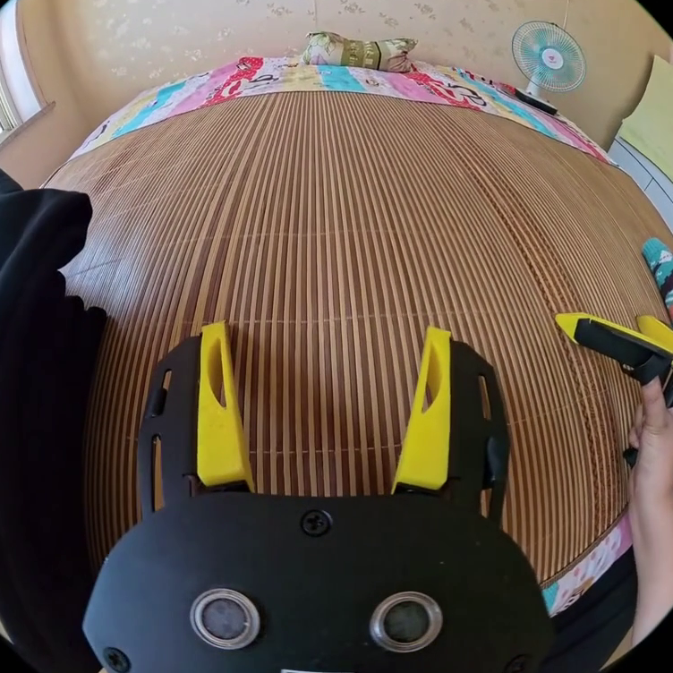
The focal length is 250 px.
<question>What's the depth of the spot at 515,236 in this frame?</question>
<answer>~21.6 cm</answer>
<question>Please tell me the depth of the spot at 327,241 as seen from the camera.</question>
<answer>~19.6 cm</answer>
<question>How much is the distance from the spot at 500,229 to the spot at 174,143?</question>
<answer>~50.1 cm</answer>
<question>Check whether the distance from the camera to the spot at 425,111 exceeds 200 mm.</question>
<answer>Yes</answer>
